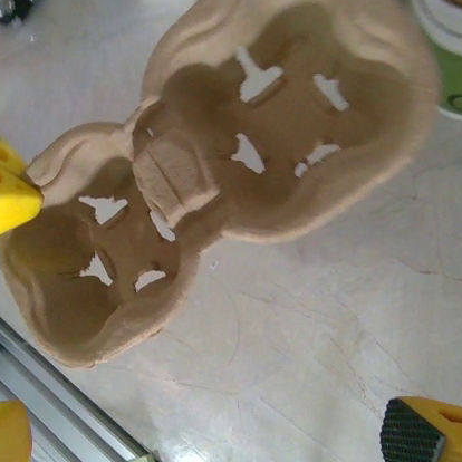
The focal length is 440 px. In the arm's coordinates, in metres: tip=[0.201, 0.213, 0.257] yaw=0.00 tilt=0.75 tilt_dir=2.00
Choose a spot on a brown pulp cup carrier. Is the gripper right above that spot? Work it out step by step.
Brown pulp cup carrier: at (288, 99)
Spot straight below the gripper: (332, 372)
Error right in the picture ≈ 0.006 m (measured parallel to the ground, though from here the point appears left of the landing spot)
Error up in the picture ≈ 0.130 m
Picture right, in the arm's axes = (cos(yaw), sin(yaw)) = (cos(0.00), sin(0.00)) = (1.000, 0.000)
Picture up, in the arm's axes = (-sin(yaw), cos(yaw)) = (0.000, 1.000)
Move = error right × picture right + error up × picture up = 0.006 × (1.000, 0.000) + 0.130 × (0.000, 1.000) = (0.006, 0.130) m
New position = tip + move = (0.201, 0.213) + (0.006, 0.130) = (0.207, 0.343) m
Distance to move = √(0.006² + 0.130²) = 0.130 m
Lined up (within 0.02 m)? 0.130 ≥ 0.02, so no
